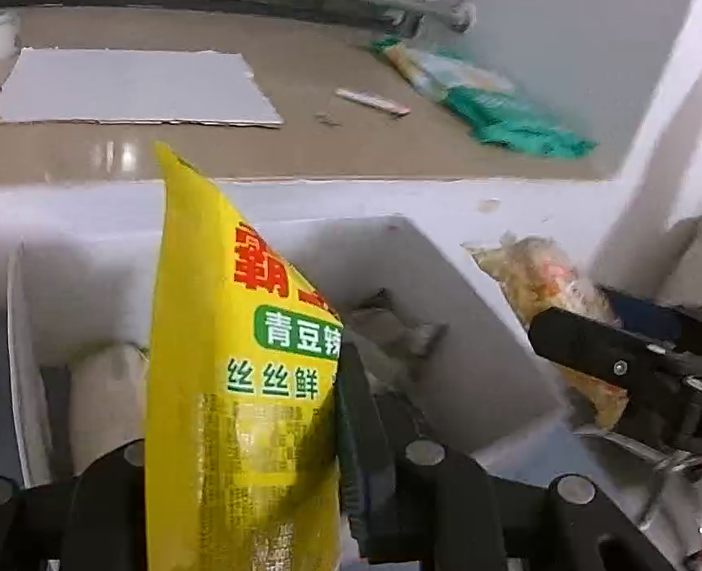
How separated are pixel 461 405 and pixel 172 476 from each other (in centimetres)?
32.3

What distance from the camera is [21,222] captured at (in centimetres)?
29.8

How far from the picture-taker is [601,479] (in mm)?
400

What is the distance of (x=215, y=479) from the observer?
0.069 m

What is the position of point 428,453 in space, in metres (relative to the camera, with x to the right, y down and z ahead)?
(0.015, 0.031, 0.089)

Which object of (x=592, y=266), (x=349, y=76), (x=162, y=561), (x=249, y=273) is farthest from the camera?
(x=592, y=266)

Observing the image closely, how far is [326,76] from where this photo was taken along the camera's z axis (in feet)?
1.992

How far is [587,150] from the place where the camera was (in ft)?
2.244

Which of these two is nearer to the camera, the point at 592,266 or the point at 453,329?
the point at 453,329

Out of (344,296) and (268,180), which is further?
(344,296)

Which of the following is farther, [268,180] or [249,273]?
[268,180]

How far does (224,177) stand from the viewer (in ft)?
1.204

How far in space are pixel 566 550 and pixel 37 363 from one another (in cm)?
35.6

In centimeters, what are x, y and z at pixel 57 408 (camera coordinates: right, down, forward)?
(-20.0, 9.2, 30.1)

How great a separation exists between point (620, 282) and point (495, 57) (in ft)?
1.768

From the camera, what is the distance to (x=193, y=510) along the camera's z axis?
6.4 cm

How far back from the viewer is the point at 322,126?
48.4 cm

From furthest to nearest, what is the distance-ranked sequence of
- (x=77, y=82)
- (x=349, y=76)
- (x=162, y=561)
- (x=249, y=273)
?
(x=349, y=76), (x=77, y=82), (x=249, y=273), (x=162, y=561)

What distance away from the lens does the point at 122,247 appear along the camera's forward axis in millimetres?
286

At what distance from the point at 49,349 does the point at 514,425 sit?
0.328 m

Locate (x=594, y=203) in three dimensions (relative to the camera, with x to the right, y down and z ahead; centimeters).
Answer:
(36.4, -10.9, 67.6)

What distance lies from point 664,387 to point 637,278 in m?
1.063

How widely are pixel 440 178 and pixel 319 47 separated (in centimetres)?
37.0
